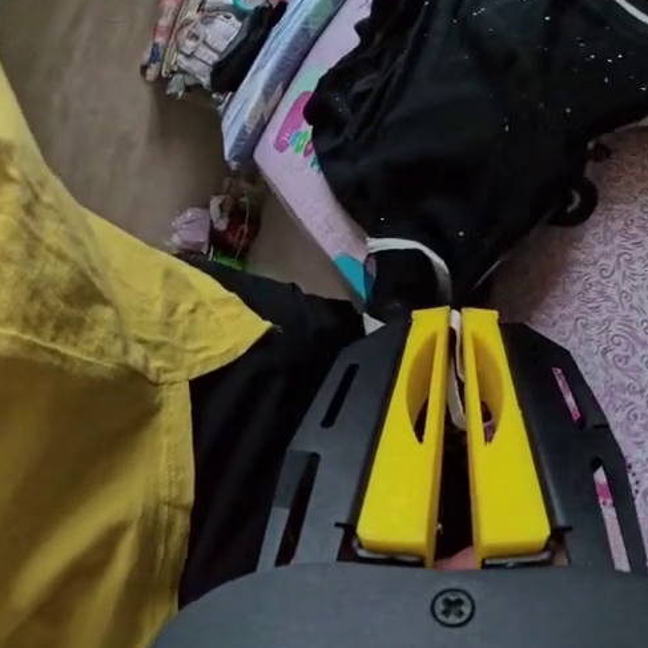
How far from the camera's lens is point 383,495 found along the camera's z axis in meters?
0.067

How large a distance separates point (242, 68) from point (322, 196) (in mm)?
1000

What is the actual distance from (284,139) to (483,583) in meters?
0.672

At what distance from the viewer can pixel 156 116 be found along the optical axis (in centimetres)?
255.3

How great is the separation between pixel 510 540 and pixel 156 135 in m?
3.279

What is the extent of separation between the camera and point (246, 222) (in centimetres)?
293.2

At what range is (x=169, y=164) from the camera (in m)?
2.801

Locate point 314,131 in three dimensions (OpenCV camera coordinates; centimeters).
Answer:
(-2.5, -25.0, 46.1)

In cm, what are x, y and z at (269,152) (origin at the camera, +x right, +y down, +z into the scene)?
(-11.5, -31.1, 66.3)

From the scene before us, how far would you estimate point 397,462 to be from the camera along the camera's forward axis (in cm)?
7.1

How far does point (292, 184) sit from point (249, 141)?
34.0cm

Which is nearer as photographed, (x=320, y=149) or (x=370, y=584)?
(x=370, y=584)

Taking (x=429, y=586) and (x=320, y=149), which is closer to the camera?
(x=429, y=586)

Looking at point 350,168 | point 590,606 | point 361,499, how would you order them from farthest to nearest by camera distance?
point 350,168 > point 361,499 > point 590,606

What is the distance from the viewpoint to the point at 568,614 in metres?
0.035

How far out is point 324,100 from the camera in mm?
433

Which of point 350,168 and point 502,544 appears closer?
point 502,544

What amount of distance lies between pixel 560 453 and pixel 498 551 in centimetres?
2.4

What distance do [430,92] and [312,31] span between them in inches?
23.24

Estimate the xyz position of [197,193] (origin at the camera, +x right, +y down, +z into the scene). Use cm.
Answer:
(-108.9, -103.5, 299.2)

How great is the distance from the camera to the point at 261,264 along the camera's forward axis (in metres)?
2.704

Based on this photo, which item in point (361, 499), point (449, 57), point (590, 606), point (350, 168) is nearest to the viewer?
point (590, 606)

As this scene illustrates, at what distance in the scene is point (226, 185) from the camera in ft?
9.654
